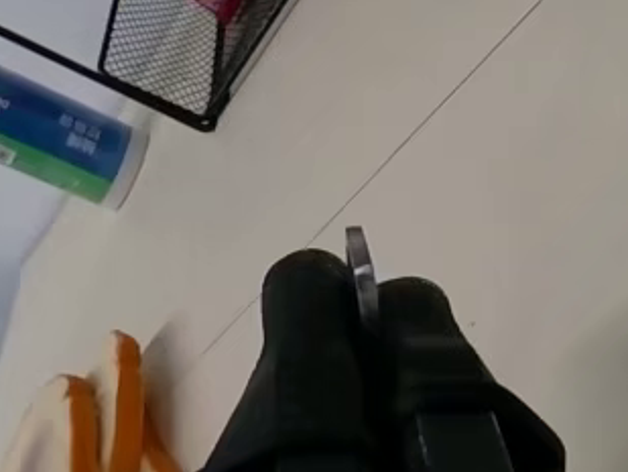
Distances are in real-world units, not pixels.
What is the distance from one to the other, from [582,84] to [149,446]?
205 millimetres

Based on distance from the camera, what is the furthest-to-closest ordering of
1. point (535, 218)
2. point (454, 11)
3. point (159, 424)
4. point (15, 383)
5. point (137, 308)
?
point (15, 383)
point (137, 308)
point (159, 424)
point (454, 11)
point (535, 218)

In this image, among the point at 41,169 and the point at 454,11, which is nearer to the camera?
the point at 454,11

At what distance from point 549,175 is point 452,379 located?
10.8cm

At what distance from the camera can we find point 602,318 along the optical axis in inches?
5.64

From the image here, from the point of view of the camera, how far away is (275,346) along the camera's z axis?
3.13 inches

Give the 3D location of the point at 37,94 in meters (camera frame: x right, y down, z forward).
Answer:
(-0.184, -0.094, 0.525)

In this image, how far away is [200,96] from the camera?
45.5cm

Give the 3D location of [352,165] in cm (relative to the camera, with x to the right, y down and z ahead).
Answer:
(1.2, -2.2, 25.6)

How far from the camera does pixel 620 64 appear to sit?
16.5 centimetres

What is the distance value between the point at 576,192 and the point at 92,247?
0.476 meters

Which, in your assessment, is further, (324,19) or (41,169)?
(41,169)

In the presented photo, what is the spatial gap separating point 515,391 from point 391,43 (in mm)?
147

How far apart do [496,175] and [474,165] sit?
0.037 ft

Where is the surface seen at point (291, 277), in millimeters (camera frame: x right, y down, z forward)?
(-3, 5, 94)

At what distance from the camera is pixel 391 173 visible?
232 millimetres

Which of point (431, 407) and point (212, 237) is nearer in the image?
point (431, 407)

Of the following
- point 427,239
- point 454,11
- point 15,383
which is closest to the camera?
point 427,239

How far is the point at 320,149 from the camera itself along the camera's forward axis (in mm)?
285

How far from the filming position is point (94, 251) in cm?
57.5

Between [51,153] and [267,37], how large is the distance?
0.661ft

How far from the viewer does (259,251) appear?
11.69 inches

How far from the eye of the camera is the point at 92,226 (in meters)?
0.619
